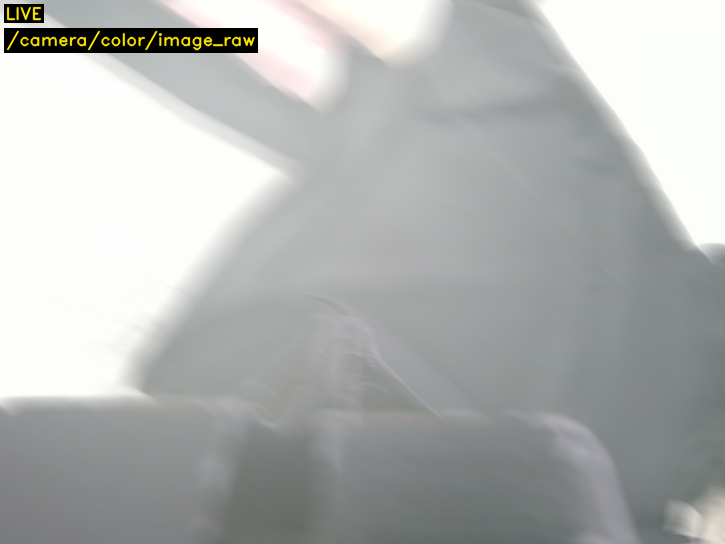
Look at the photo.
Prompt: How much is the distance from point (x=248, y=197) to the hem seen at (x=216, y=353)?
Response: It comes to 0.079 metres.

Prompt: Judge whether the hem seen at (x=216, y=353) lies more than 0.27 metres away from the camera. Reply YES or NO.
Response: NO

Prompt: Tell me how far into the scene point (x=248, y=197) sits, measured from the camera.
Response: Maybe 0.224 metres.

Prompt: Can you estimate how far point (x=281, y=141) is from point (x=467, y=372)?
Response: About 0.200 metres apart.

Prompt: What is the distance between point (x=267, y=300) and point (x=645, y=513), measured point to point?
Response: It comes to 0.460 metres.

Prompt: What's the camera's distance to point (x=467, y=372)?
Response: About 0.308 metres from the camera.

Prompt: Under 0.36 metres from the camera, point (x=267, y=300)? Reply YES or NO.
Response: YES

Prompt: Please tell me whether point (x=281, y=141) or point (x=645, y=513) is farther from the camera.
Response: Probably point (x=645, y=513).

